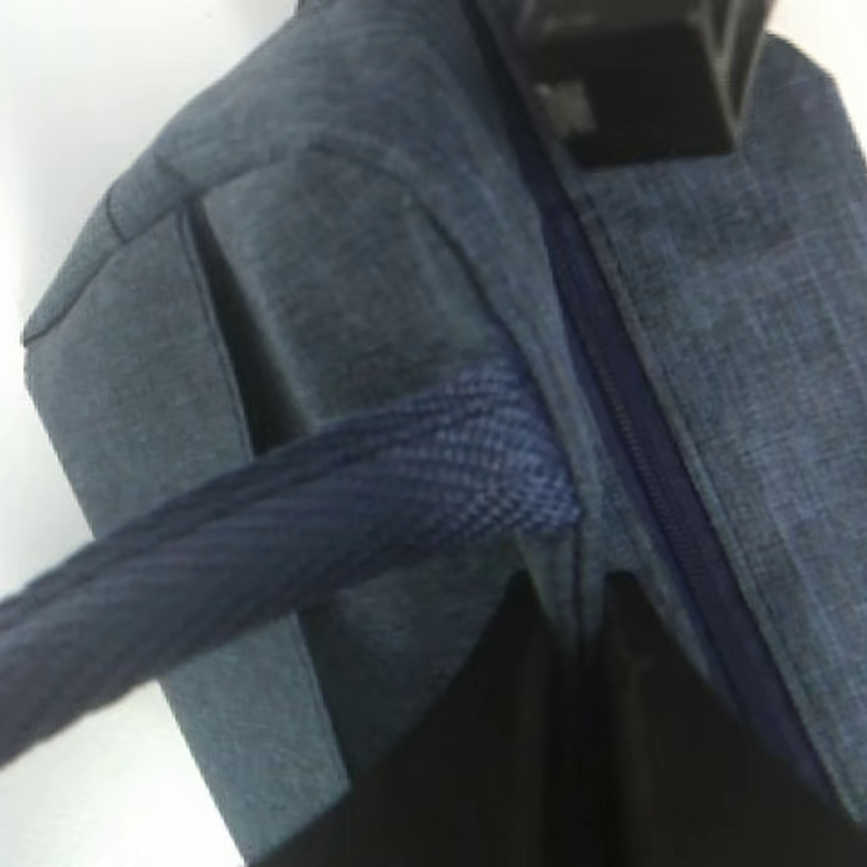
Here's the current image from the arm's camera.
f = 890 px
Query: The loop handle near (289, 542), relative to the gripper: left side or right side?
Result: left
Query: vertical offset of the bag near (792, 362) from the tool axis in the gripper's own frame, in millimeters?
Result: 35 mm up
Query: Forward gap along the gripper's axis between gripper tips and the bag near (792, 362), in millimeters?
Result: about 14 mm
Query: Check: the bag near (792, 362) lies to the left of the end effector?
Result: no
